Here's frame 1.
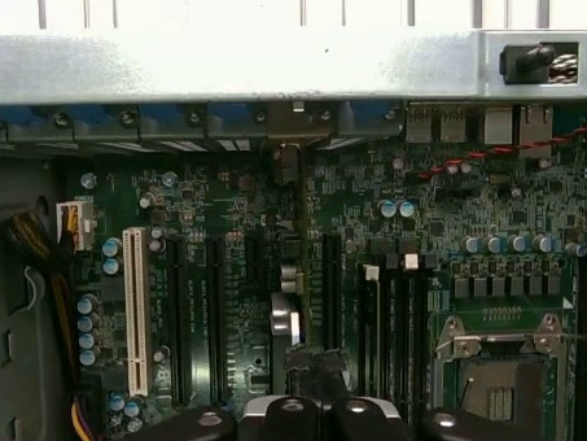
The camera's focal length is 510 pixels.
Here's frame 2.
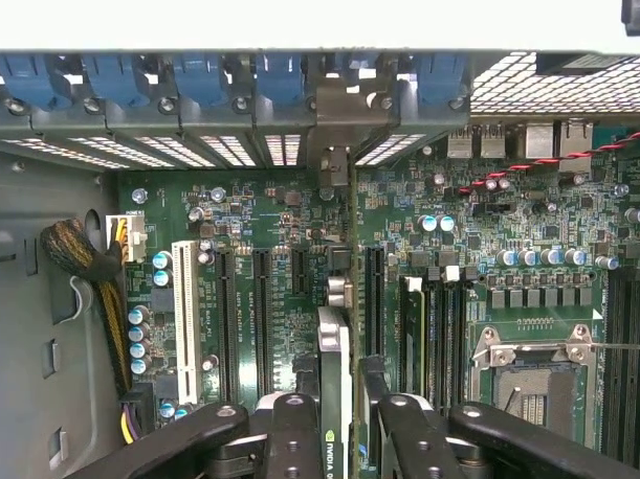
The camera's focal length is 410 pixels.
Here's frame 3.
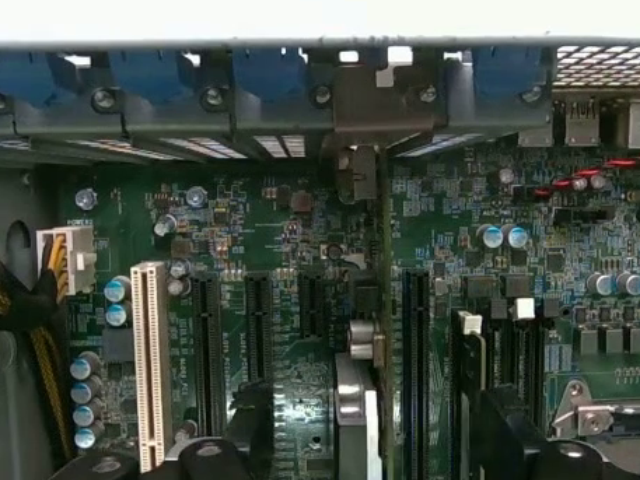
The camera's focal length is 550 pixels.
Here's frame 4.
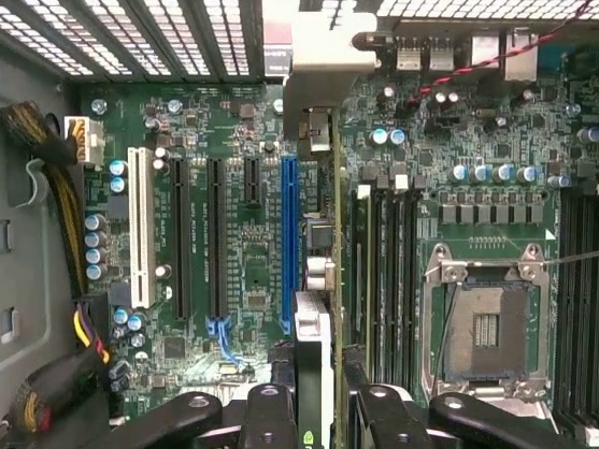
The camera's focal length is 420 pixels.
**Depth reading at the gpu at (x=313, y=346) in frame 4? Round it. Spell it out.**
Thirteen centimetres

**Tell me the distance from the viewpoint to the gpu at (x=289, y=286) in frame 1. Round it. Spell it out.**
Twenty-two centimetres

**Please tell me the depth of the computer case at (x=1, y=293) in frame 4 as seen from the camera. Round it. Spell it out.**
Seventeen centimetres

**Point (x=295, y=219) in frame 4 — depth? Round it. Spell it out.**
Twenty-four centimetres

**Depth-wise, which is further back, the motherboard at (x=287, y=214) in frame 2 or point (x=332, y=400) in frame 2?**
The motherboard at (x=287, y=214) in frame 2

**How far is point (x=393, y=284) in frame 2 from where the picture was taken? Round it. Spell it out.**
Twenty-three centimetres

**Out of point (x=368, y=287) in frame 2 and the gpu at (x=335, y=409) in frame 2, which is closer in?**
The gpu at (x=335, y=409) in frame 2

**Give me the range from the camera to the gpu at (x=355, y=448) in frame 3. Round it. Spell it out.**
Fifteen centimetres

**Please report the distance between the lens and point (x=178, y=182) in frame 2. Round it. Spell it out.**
Twenty-two centimetres

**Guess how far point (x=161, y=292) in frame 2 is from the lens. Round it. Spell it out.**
Twenty-two centimetres

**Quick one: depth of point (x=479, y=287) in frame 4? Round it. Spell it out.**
Twenty-five centimetres

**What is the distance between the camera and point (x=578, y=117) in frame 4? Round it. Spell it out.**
Twenty-five centimetres

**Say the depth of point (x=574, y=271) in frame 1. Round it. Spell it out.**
Twenty-nine centimetres

